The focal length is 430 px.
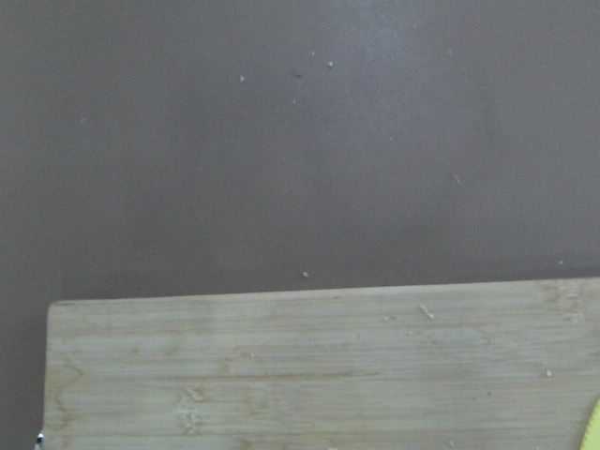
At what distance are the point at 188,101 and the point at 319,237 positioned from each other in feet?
0.355

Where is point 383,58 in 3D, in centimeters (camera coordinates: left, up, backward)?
(-4.6, 9.2, -24.3)

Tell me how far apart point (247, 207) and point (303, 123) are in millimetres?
56

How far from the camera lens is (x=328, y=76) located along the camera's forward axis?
0.798ft

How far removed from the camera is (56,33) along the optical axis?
0.859ft

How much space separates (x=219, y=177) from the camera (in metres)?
0.239

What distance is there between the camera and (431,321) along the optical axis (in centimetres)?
20.1

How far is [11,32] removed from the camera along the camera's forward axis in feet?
0.868

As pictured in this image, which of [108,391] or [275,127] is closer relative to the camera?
[108,391]

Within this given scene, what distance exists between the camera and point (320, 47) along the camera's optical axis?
247 mm

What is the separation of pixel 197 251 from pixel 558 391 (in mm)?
185

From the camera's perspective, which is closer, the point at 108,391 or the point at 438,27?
the point at 108,391

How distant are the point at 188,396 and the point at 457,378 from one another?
0.407 feet

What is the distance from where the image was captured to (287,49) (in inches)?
9.77

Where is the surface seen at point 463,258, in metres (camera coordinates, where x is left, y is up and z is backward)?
(-0.083, -0.018, -0.221)

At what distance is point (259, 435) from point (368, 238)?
0.355ft

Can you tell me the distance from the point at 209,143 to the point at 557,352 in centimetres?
20.2

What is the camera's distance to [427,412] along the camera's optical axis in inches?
7.67

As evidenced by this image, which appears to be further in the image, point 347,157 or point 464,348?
point 347,157

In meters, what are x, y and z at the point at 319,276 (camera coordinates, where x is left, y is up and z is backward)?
(-0.009, -0.027, -0.225)

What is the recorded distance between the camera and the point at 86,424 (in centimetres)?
20.5
